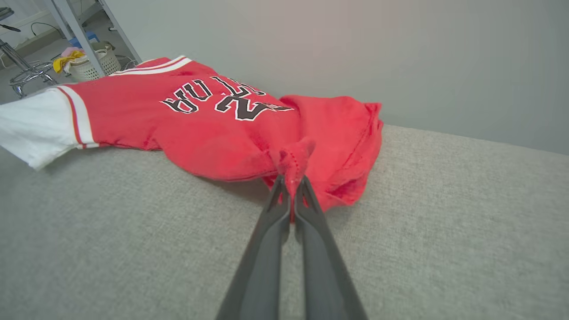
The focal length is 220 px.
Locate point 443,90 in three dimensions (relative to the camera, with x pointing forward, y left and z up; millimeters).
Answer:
(352, -263, 113)

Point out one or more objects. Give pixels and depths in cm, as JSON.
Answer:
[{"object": "garment", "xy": [213, 124], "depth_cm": 20.7}]

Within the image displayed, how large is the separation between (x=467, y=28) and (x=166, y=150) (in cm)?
40.0

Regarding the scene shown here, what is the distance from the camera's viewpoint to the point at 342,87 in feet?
1.40

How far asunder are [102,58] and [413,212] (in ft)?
5.28

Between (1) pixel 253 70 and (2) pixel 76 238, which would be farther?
(1) pixel 253 70

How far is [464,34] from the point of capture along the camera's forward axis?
0.28 meters

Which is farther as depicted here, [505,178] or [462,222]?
[505,178]

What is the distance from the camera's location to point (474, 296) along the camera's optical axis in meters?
0.12

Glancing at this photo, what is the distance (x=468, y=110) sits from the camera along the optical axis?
356mm

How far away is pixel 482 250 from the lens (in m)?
0.13

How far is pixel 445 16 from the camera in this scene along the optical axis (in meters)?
0.28

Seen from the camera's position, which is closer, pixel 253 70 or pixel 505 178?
pixel 505 178

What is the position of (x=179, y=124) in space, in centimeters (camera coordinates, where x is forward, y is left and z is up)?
(21.7, 10.4, 3.5)

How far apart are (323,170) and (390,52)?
29.2 centimetres

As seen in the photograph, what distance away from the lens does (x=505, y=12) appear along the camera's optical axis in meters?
0.25

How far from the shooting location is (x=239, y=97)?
0.853ft

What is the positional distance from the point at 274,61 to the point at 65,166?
1.232 feet
